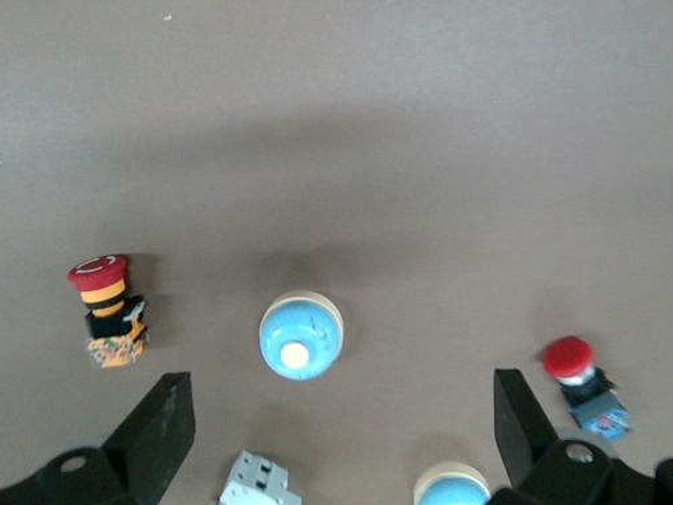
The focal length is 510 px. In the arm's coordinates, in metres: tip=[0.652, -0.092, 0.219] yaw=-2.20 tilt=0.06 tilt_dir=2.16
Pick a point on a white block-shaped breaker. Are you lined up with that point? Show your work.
White block-shaped breaker: pixel (257, 483)
Where the gripper would land: (364, 222)
Gap right in the picture ≈ -0.088 m
Gap up in the picture ≈ -0.207 m
Picture right, in the arm's axes = (cos(yaw), sin(yaw)) = (cos(-2.20), sin(-2.20)) = (-0.589, -0.808)
Picture up, in the arm's axes = (-sin(yaw), cos(yaw)) = (0.808, -0.589)
Move = gap right × picture right + gap up × picture up = -0.088 × (-0.589, -0.808) + (-0.207) × (0.808, -0.589) = (-0.115, 0.193) m
Target = tip + move = (0.652, -0.092) + (-0.115, 0.193) = (0.537, 0.101) m
Length of the move = √((-0.115)² + 0.193²) = 0.225 m
Lined up (within 0.02 m)? 0.225 ≥ 0.02, so no
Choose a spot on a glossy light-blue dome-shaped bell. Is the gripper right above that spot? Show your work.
Glossy light-blue dome-shaped bell: pixel (301, 330)
Where the gripper would land: (364, 222)
Gap right in the picture ≈ -0.046 m
Gap up in the picture ≈ -0.072 m
Picture right, in the arm's axes = (cos(yaw), sin(yaw)) = (cos(-2.20), sin(-2.20)) = (-0.589, -0.808)
Picture up, in the arm's axes = (-sin(yaw), cos(yaw)) = (0.808, -0.589)
Move = gap right × picture right + gap up × picture up = -0.046 × (-0.589, -0.808) + (-0.072) × (0.808, -0.589) = (-0.031, 0.080) m
Target = tip + move = (0.652, -0.092) + (-0.031, 0.080) = (0.621, -0.012) m
Length of the move = √((-0.031)² + 0.080²) = 0.086 m
Lined up (within 0.02 m)? 0.086 ≥ 0.02, so no
